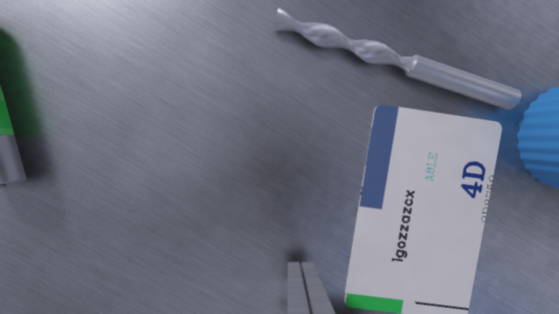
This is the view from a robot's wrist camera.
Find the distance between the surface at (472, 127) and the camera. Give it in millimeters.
124 mm, roughly.

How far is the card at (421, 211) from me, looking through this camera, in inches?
Depth: 5.0 in.

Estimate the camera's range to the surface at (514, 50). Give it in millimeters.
Maybe 124 mm.

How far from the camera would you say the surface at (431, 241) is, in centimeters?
Depth: 12.7 cm.

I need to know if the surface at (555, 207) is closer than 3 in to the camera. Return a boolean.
false

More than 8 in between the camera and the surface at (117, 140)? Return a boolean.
false

